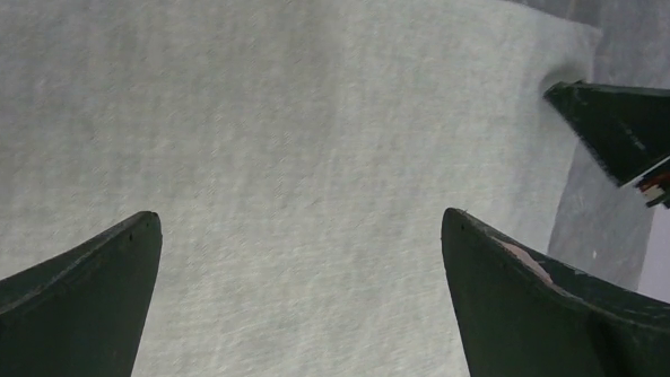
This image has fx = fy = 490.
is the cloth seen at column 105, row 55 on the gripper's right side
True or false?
false
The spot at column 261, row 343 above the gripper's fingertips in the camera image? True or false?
false
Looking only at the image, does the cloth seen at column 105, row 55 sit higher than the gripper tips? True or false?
true
